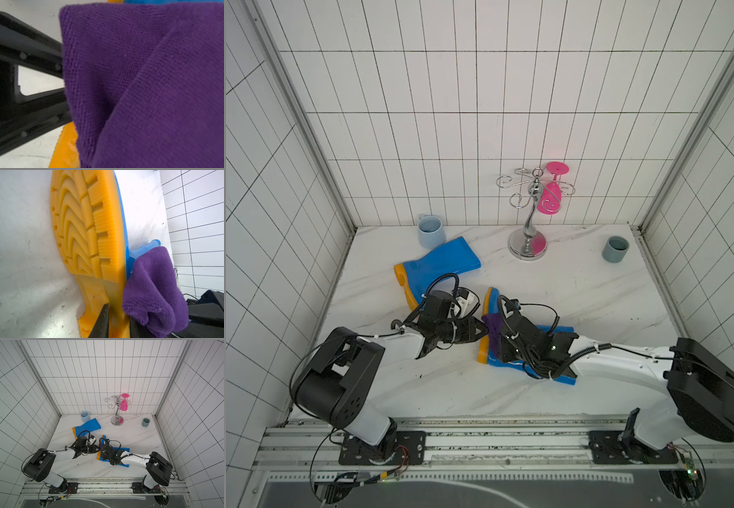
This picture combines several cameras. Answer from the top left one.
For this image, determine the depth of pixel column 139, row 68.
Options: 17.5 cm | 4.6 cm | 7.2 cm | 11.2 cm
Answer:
7.2 cm
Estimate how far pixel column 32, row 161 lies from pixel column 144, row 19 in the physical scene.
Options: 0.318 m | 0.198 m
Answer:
0.198 m
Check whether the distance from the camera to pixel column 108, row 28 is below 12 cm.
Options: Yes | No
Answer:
Yes
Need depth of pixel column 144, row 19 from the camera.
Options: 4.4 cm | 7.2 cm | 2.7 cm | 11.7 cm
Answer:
7.2 cm
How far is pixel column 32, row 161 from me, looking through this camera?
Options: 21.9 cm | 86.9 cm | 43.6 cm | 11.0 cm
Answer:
21.9 cm
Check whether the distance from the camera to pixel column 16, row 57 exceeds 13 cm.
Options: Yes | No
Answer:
No
